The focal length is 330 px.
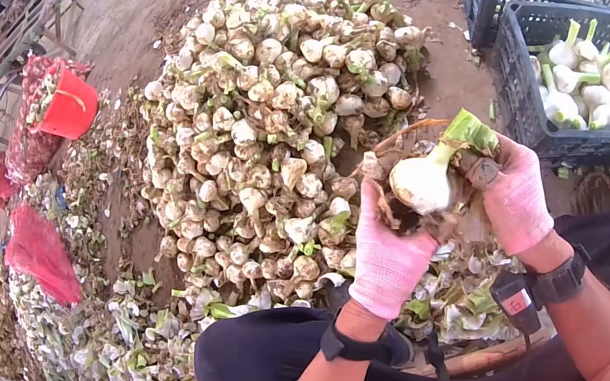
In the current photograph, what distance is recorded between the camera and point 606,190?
0.52 meters

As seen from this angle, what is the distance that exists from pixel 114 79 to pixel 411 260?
1393 mm

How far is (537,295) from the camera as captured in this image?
0.787 feet

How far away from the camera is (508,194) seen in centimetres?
24.2

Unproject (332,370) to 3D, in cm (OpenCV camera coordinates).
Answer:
(2.1, 16.7, 27.2)

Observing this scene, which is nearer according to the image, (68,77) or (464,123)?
(464,123)

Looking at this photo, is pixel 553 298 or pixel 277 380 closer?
pixel 553 298

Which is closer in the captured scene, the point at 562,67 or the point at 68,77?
the point at 562,67

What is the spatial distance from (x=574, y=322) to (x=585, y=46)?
1.751 feet

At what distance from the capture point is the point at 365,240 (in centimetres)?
29.4

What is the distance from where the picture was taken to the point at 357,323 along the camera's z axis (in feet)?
0.91

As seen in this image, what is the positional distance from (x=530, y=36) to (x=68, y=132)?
1.52m

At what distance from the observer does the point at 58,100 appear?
0.92 m

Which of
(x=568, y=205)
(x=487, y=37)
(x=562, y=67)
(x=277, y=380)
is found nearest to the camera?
(x=277, y=380)

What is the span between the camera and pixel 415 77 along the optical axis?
71.2 cm

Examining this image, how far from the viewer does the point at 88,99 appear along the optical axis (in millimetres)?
1064

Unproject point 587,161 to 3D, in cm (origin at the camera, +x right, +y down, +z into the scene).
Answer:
(63.5, -7.2, 54.4)

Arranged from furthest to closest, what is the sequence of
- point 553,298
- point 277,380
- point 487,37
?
point 487,37 → point 277,380 → point 553,298

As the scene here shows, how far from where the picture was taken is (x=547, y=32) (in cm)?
51.9

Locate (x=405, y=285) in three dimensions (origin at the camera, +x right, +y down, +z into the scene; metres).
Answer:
(0.086, 0.083, 0.269)

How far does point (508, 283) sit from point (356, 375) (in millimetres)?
171

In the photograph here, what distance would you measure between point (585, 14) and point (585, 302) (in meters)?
0.63

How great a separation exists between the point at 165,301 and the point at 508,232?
883 mm
